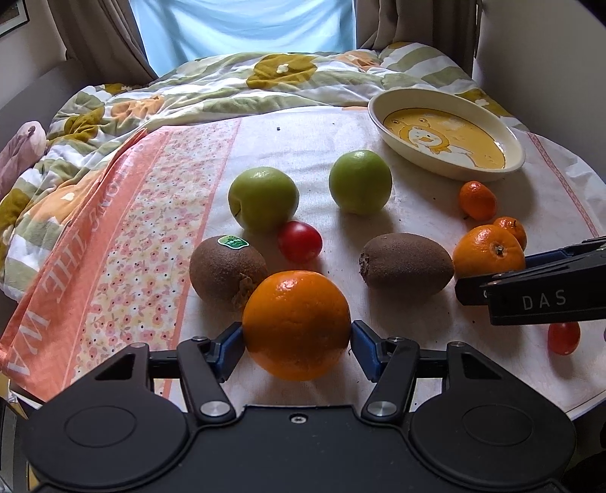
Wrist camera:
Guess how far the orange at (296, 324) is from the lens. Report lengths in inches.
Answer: 4.9in
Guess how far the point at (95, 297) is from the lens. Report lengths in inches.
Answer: 8.5in
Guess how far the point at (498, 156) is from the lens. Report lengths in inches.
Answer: 10.6in
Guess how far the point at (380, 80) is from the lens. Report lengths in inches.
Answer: 29.0in
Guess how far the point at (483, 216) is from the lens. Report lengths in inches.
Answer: 8.2in
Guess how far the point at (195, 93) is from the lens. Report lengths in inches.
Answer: 33.3in
